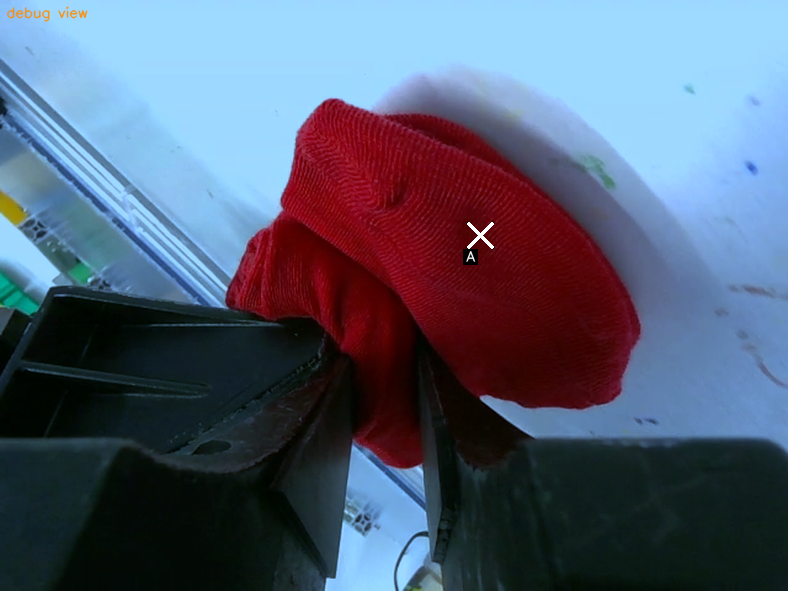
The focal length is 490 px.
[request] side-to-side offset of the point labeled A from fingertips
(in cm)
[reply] 2 cm right.
